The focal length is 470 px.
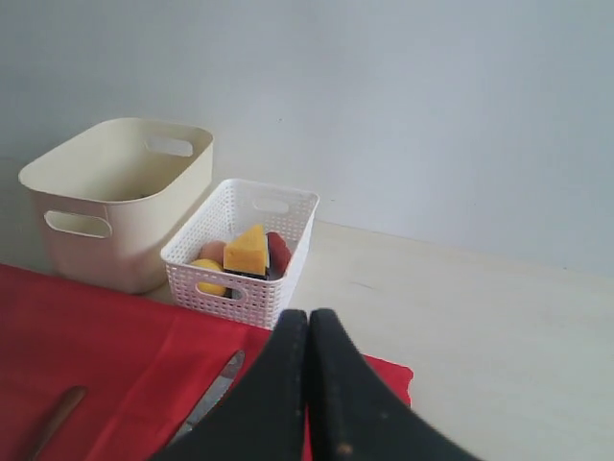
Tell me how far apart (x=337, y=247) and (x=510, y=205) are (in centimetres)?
25.7

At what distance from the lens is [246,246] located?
561 millimetres

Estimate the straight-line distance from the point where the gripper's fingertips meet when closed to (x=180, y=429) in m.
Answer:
0.38

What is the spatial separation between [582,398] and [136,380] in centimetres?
47.3

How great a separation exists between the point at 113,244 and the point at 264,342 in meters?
0.20

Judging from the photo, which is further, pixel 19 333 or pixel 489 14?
pixel 489 14

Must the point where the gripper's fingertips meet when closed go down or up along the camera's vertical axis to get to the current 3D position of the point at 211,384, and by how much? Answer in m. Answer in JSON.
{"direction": "down", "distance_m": 0.143}

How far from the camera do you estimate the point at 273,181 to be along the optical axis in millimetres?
771

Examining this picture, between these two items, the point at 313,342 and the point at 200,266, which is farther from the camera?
the point at 200,266

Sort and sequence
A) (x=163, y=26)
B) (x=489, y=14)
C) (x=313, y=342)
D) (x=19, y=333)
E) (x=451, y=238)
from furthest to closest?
(x=451, y=238) → (x=163, y=26) → (x=489, y=14) → (x=19, y=333) → (x=313, y=342)

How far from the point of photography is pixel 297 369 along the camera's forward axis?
0.09 metres

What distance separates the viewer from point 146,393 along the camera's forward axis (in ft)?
1.55

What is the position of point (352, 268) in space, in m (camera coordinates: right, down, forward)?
(0.069, 0.082, 0.682)

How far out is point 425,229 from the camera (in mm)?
741

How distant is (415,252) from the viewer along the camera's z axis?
0.73 metres

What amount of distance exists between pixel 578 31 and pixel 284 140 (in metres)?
0.40

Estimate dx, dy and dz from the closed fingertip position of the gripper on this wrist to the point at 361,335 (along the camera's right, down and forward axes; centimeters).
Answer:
(6.6, 11.6, 45.0)

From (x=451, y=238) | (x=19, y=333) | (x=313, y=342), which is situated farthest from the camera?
(x=451, y=238)

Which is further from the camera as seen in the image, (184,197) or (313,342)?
(184,197)

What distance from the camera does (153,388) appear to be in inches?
18.75

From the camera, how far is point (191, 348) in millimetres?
520

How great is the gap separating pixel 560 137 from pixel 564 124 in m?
0.02

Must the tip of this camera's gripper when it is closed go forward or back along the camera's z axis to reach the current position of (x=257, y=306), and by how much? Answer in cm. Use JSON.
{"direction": "forward", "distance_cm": 40.9}

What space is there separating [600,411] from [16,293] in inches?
26.18

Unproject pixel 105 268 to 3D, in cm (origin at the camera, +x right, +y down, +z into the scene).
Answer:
(-24.0, 6.8, 57.0)

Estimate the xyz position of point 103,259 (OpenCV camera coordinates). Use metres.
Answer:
(-0.239, 0.057, 0.562)

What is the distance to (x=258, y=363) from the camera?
89 mm
